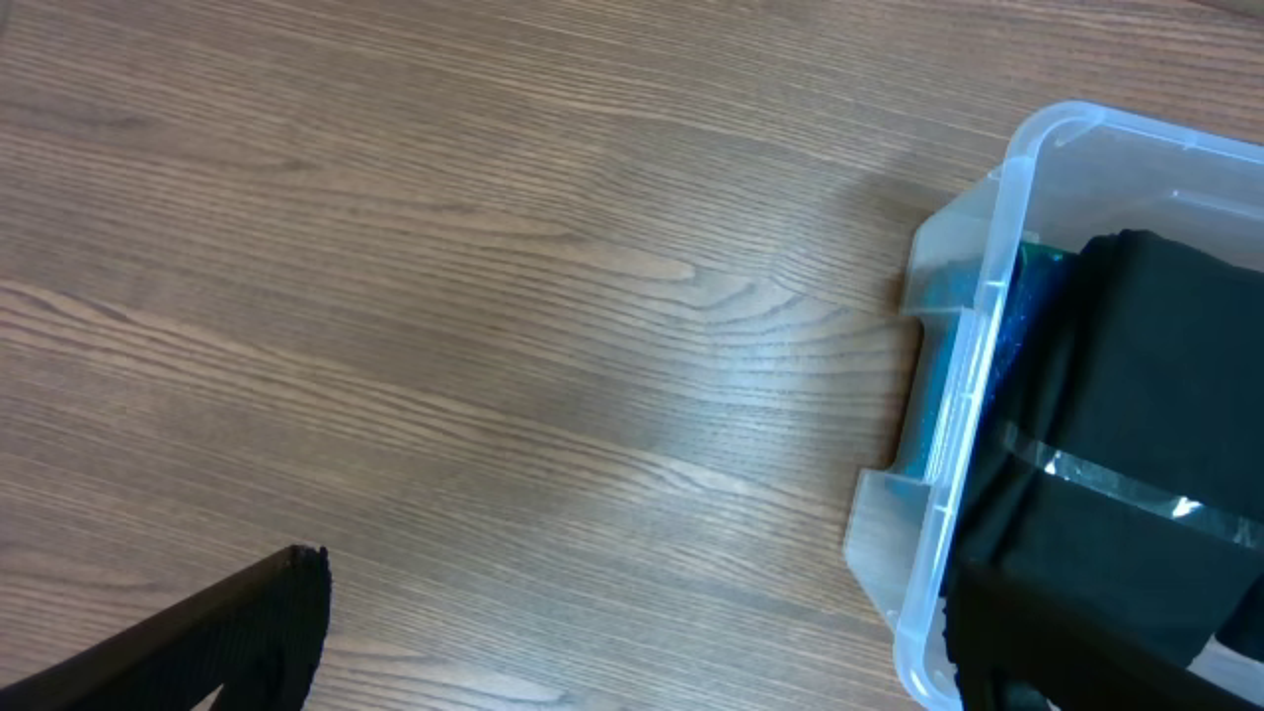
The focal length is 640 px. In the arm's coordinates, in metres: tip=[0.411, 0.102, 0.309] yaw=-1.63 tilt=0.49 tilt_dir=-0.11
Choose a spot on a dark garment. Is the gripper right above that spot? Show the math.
Dark garment: at (1134, 384)
Going straight down, the gripper lands at: (619, 426)
Error right in the picture ~ 0.262 m
Error up in the picture ~ 0.030 m
Picture right, in the arm's axes = (cos(yaw), sin(yaw)) = (cos(-1.63), sin(-1.63)) = (-0.059, -0.998)
Picture up, in the arm's axes = (-sin(yaw), cos(yaw)) = (0.998, -0.059)
Move = error right * picture right + error up * picture up = 0.262 * (-0.059, -0.998) + 0.030 * (0.998, -0.059) = (0.014, -0.263) m
Goal = tip + move = (0.411, 0.102) + (0.014, -0.263) = (0.425, -0.161) m
Distance to move = sqrt(0.014**2 + (-0.263)**2) = 0.263 m
Lined up (within 0.02 m)? 0.263 >= 0.02, so no
